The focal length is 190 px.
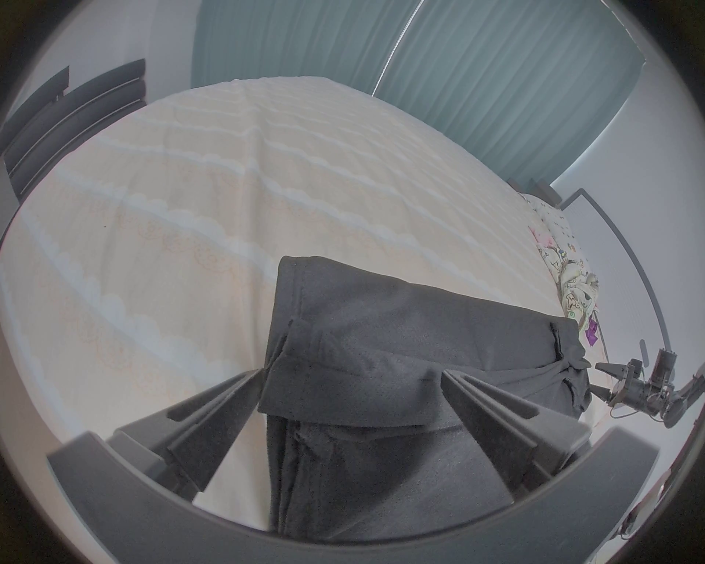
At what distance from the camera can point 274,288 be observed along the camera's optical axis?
10.6cm

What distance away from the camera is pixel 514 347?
161 millimetres

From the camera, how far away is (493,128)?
3.168ft

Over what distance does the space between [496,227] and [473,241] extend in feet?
0.534

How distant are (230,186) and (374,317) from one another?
15.2cm

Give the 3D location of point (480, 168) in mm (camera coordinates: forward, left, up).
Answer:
(724, -624, 544)

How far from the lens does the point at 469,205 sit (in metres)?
0.316

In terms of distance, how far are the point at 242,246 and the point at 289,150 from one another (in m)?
0.150

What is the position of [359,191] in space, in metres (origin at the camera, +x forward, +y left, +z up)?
(0.190, -0.009, 0.095)

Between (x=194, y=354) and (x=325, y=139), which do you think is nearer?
(x=194, y=354)

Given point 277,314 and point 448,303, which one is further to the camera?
point 448,303

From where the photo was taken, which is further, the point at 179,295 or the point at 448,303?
the point at 448,303

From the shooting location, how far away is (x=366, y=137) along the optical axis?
29.2 centimetres

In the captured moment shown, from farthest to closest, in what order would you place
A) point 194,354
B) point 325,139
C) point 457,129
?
point 457,129 → point 325,139 → point 194,354

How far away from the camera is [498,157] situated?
113.4 centimetres

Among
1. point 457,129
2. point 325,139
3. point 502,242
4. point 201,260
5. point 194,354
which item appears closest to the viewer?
point 194,354

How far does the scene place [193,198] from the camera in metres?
0.113

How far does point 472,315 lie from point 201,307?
20.5cm

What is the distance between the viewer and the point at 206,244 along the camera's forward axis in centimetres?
10.2

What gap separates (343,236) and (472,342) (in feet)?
0.459

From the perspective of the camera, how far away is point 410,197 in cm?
22.8

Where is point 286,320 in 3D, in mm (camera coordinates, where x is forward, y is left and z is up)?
(99, 35, -21)

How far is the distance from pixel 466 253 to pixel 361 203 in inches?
5.66
